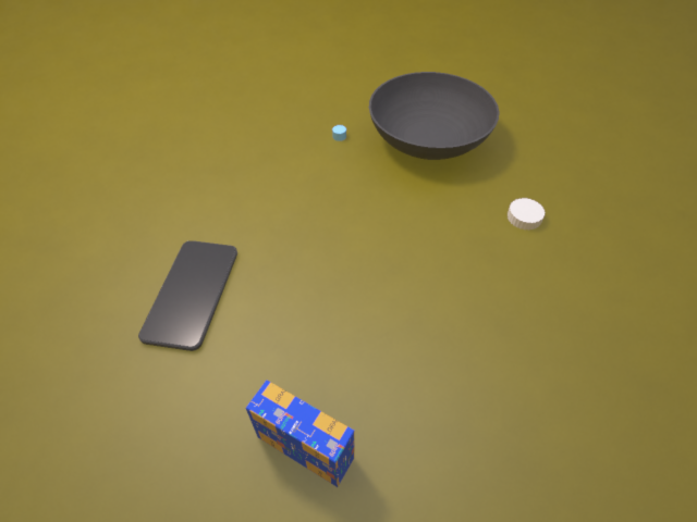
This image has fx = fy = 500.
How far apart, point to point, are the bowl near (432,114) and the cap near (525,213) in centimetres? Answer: 24.1
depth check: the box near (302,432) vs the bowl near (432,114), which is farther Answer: bowl
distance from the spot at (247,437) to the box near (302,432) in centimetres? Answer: 9.4
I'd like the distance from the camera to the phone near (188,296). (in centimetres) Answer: 56.5
